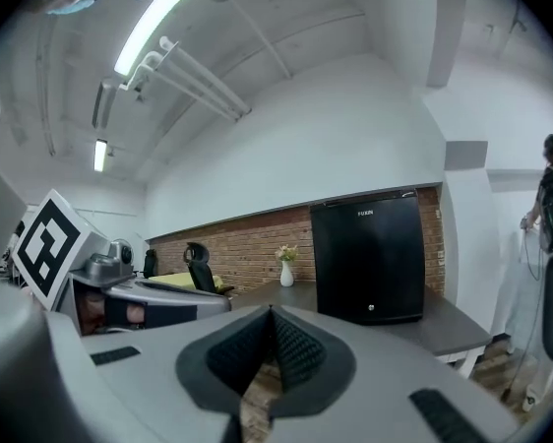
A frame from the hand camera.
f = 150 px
Q: Which one is deeper in the image, point <153, 159> or point <326, 192>?
A: point <153, 159>
Q: i need the depth for point <248, 284>
Use meters. Digits only.
A: 1.63
Q: Point <316, 124> and point <170, 220>: which is further from the camera?
A: point <170, 220>
Q: how far is point <326, 192> from point <333, 144> in real life
Use meters. Digits only.
A: 0.45
Q: Tell me how far into the scene point <282, 222> sits, measured from the camera. Use meters. Digits only.
A: 1.50
Q: Measure how far point <170, 220> and point <248, 284> are from each other. Use meters. Digits only.
A: 2.13
Q: camera to point <333, 144> distance pls
Use meters. Digits only.
A: 1.20
